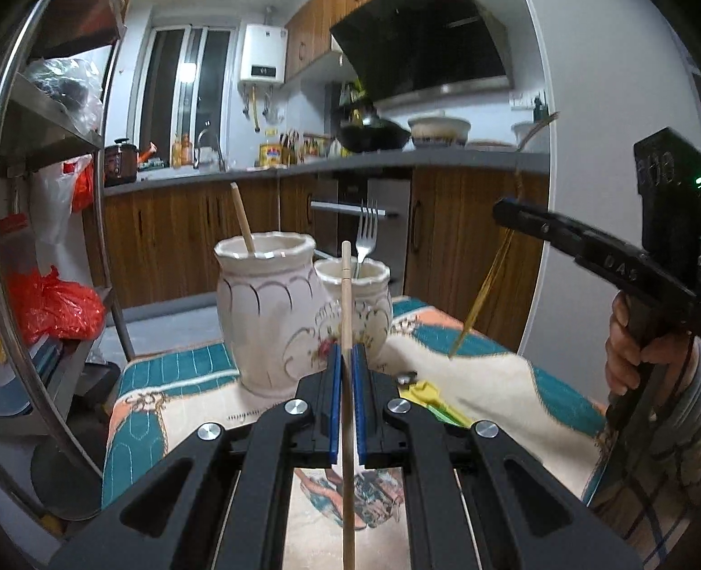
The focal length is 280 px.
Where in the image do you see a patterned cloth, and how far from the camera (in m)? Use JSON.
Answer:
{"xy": [484, 387], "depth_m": 0.246}

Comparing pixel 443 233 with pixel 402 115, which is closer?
pixel 443 233

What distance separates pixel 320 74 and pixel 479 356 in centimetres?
204.8

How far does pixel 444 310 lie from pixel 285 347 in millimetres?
608

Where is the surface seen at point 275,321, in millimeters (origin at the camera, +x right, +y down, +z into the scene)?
(-55, 26, 199)

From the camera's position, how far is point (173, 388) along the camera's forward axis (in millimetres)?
218

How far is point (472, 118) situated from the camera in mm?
1049

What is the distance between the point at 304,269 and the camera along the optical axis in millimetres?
213

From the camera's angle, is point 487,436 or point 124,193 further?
point 124,193

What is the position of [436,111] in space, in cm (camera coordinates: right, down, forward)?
(45.1, -89.7, 119.3)

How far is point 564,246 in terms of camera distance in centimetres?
12.6

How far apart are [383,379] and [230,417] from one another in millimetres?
172

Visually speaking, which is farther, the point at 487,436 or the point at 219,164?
the point at 219,164

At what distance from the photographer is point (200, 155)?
1.619 meters

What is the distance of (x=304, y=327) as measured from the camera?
0.214 metres

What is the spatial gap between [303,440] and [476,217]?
642 millimetres

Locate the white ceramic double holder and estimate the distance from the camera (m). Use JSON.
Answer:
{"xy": [276, 324], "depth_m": 0.199}

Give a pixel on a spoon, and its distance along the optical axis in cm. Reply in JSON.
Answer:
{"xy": [407, 377], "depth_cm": 26.6}

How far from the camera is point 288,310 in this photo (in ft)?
0.664

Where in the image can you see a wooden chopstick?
[347, 306]

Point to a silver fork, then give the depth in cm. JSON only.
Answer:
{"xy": [366, 229], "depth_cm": 32.4}

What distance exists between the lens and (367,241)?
32.1 cm
